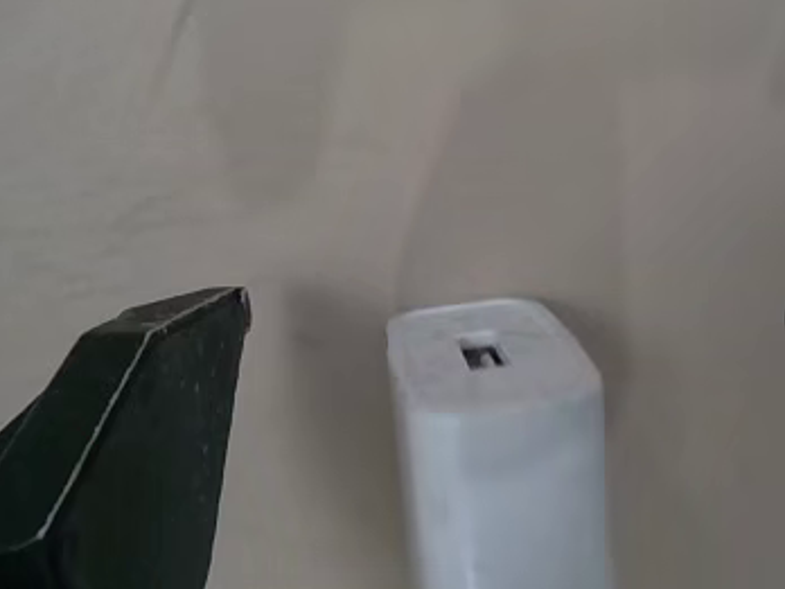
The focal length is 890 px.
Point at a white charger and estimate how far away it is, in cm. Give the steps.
Pixel: (501, 472)
Edge pixels: (412, 532), (604, 508)
Size in pixels = √((604 - 412)² + (532 - 508)²) = 193 px
True size ≈ 2.1 cm
Depth = focal length · true size / size in pixels = 890 · 2.1 / 193 = 9.7 cm
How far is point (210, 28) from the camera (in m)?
0.11
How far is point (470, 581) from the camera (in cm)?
9.2
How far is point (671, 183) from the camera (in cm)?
12.3
